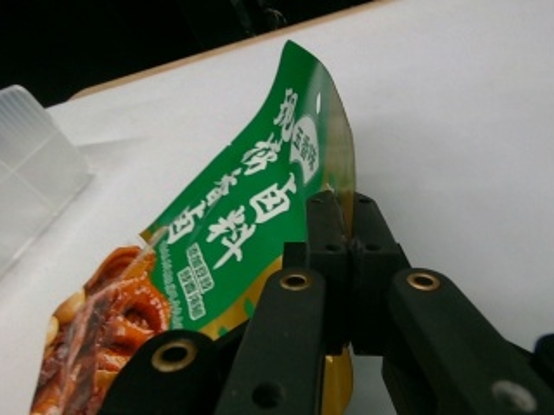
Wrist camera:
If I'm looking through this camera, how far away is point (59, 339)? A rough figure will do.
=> ~22 cm
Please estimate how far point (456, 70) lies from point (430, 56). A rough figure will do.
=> ~3 cm
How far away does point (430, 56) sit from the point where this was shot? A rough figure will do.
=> ~27 cm
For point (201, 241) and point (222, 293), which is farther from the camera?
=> point (201, 241)
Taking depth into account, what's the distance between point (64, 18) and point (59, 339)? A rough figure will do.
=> ~151 cm
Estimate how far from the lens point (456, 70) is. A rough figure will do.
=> ~24 cm
